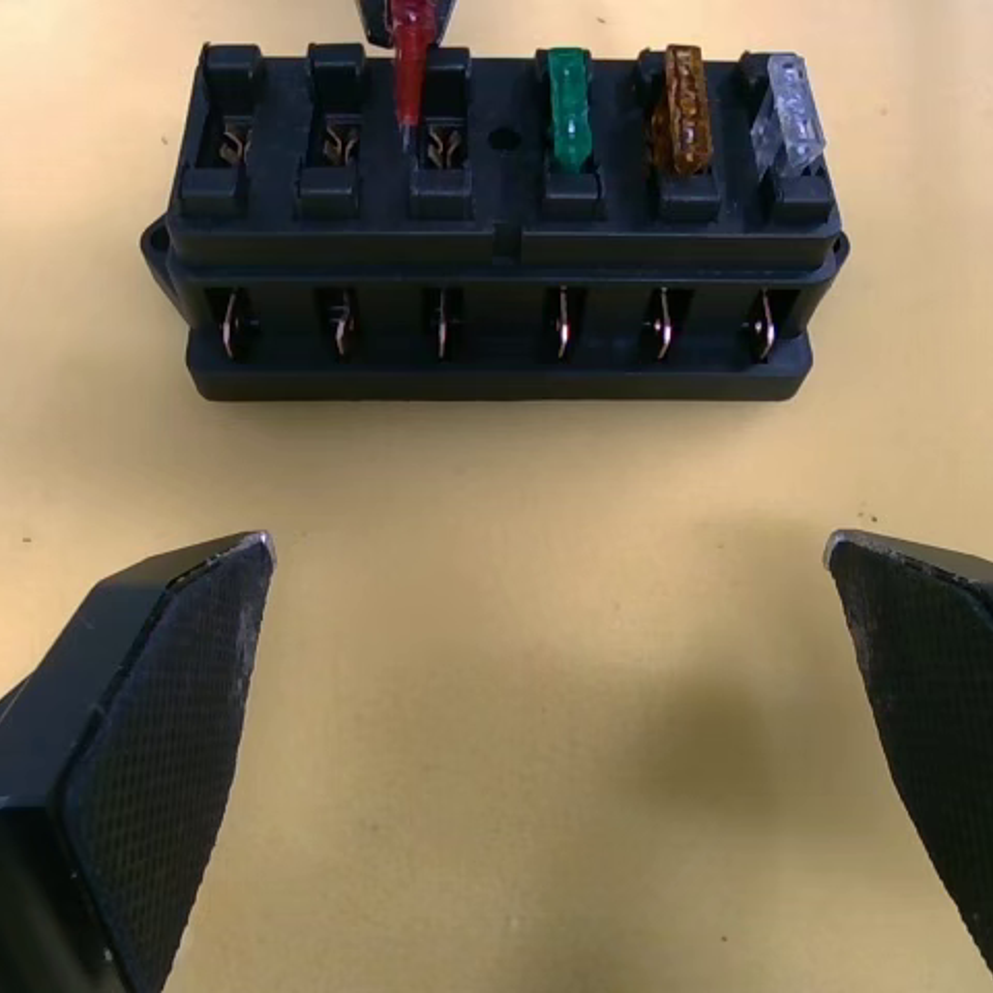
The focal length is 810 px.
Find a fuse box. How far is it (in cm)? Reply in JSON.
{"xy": [611, 228], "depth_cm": 10.5}
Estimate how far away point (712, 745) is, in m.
0.103
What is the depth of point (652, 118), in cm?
11.2
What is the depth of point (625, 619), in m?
0.112
